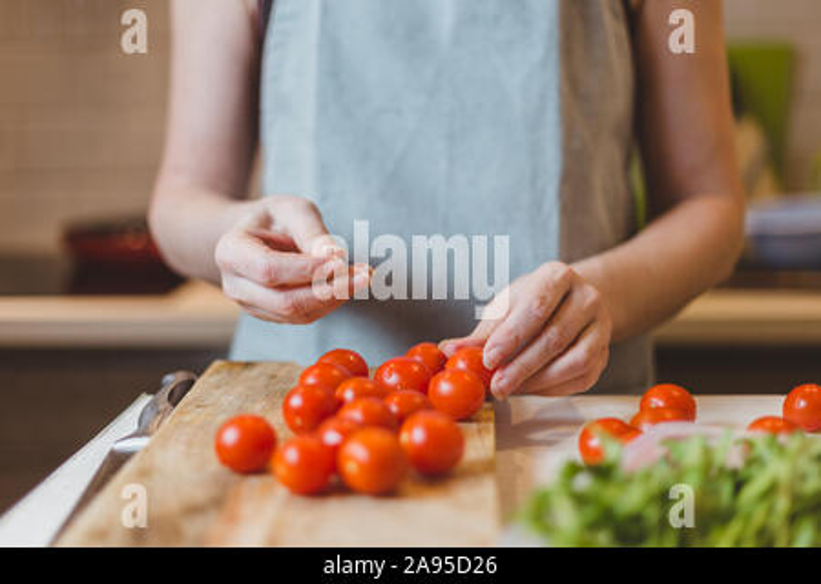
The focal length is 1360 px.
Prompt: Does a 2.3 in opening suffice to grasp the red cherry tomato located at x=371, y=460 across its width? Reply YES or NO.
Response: YES

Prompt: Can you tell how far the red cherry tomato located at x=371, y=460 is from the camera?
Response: 545 mm

